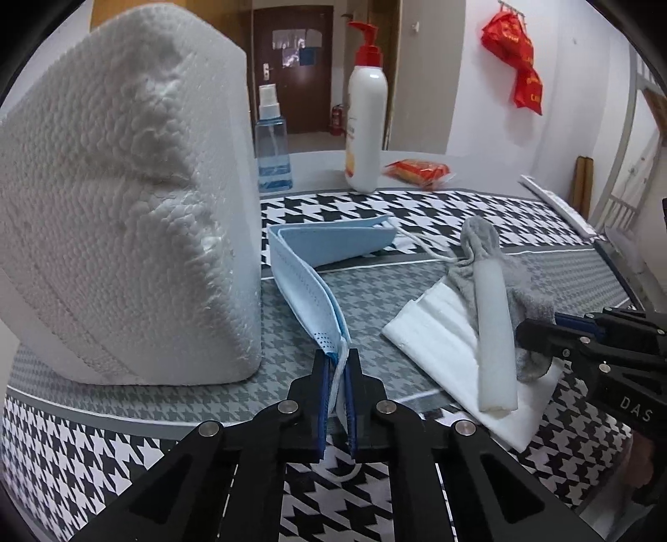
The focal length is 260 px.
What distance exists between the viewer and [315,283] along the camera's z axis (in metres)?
0.123

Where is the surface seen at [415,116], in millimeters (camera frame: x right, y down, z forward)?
(513, -1115, 1316)

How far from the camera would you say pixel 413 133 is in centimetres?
140.3

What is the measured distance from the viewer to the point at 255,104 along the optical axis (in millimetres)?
2624

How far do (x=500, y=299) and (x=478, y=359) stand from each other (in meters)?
0.043

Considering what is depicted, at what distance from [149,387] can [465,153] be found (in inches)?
60.48

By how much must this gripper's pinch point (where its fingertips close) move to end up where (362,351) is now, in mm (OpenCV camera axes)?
(16, 1, 15)

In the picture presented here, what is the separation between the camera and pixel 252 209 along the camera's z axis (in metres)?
0.165

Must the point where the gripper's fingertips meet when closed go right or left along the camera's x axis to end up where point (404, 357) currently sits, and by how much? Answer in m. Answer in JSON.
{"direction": "right", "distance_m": 0.040}

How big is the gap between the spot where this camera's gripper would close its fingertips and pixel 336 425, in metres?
0.036

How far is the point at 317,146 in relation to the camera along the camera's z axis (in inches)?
105.58

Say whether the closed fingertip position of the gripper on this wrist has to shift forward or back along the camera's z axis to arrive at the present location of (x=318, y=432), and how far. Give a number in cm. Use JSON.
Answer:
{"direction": "back", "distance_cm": 6.0}

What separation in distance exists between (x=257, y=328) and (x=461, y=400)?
0.120m

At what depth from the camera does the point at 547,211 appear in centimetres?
30.6

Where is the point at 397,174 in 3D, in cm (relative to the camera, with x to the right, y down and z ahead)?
(8.2, -15.3, 31.0)

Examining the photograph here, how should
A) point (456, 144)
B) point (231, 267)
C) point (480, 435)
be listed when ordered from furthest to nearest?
point (456, 144) > point (231, 267) > point (480, 435)

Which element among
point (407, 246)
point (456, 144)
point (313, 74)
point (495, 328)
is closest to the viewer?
point (495, 328)

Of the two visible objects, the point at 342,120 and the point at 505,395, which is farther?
the point at 342,120

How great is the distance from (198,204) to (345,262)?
0.465 feet

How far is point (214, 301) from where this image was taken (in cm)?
8.1

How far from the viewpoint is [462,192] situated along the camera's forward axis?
300 mm

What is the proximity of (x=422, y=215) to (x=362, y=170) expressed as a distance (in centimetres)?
8.0

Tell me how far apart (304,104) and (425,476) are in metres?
3.826

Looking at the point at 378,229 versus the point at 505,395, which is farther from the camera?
the point at 378,229

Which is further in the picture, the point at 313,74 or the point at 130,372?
the point at 313,74

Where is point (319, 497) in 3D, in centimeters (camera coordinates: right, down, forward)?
(-0.8, 9.7, 9.1)

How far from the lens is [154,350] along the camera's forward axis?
0.298ft
